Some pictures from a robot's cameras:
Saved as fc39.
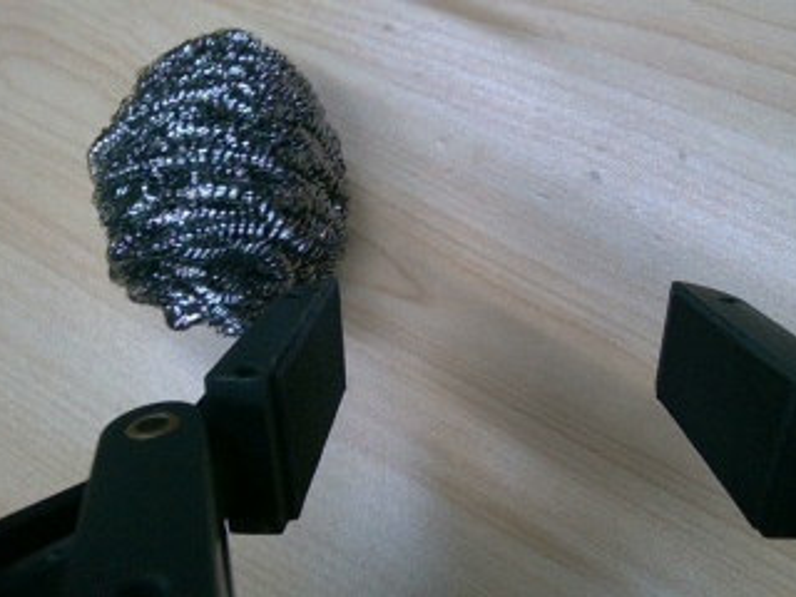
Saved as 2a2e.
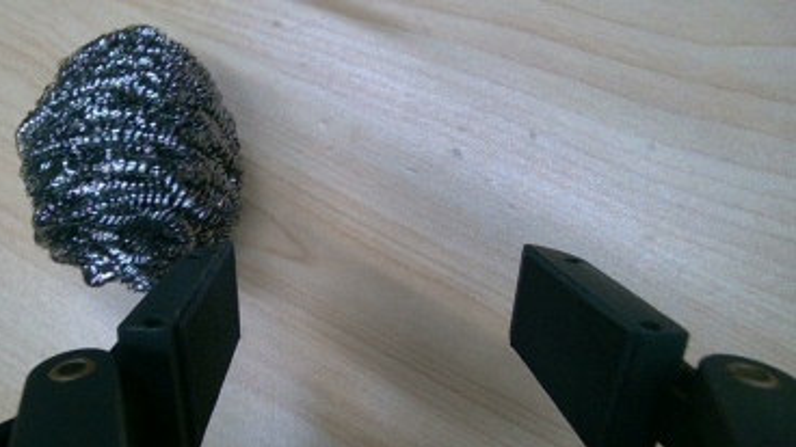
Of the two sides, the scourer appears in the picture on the left.
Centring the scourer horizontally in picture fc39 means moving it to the right.
